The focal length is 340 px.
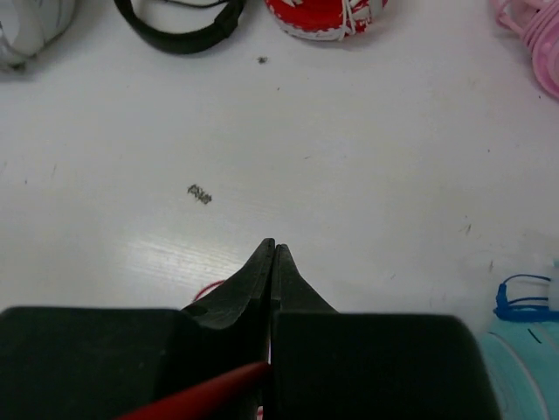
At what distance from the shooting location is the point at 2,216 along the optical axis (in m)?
0.37

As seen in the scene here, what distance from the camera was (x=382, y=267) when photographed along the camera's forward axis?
12.40 inches

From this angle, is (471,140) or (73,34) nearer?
(471,140)

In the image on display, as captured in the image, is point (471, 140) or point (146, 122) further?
point (146, 122)

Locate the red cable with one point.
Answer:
(210, 394)

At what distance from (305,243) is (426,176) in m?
0.14

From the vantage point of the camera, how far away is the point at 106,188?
1.203ft

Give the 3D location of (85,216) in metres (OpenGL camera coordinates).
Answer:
(-0.215, -0.010, -0.361)

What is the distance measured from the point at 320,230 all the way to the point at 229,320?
26.6 centimetres

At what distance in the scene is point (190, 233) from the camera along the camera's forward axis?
0.34 meters

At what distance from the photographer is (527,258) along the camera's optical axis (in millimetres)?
303

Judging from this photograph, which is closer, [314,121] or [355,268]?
[355,268]

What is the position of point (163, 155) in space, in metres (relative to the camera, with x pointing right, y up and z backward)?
(-0.133, 0.056, -0.369)

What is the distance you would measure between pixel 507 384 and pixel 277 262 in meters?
0.22

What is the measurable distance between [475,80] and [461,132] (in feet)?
0.20

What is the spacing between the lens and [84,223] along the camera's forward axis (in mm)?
359

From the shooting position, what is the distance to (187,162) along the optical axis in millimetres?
364

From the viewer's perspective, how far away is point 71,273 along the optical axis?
346 millimetres
